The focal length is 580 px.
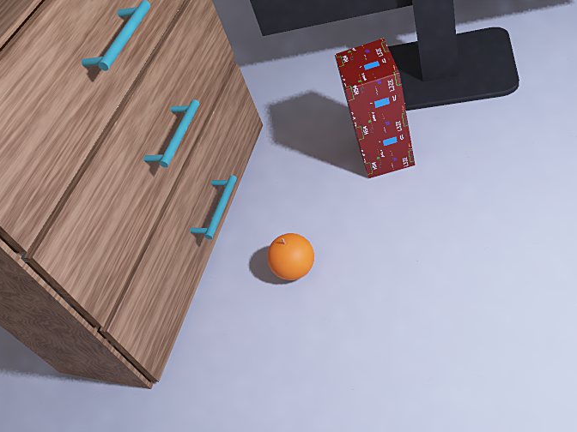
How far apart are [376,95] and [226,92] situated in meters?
0.24

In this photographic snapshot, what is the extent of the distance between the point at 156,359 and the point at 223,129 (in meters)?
0.35

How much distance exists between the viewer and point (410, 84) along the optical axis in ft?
3.11

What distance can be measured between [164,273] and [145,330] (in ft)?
0.25

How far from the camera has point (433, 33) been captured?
0.88 m

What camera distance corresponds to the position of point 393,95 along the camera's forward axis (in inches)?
29.52

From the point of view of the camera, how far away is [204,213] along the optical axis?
816 mm

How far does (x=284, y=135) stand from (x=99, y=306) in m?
0.47

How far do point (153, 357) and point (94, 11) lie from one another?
40.4 cm

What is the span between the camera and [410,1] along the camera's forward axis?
34.13 inches

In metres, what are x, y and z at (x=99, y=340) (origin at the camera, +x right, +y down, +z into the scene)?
(-0.209, 0.138, 0.633)

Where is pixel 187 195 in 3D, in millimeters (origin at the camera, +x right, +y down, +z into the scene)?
(-135, -27, 773)

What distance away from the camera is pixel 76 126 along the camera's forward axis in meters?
0.57

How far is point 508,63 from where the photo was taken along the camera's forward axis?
2.999ft

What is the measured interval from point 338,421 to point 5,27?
0.52 m

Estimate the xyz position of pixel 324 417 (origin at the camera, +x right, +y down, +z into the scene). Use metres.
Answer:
(0.040, 0.223, 0.644)

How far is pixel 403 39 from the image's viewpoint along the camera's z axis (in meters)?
1.05

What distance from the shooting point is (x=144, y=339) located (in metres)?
0.69
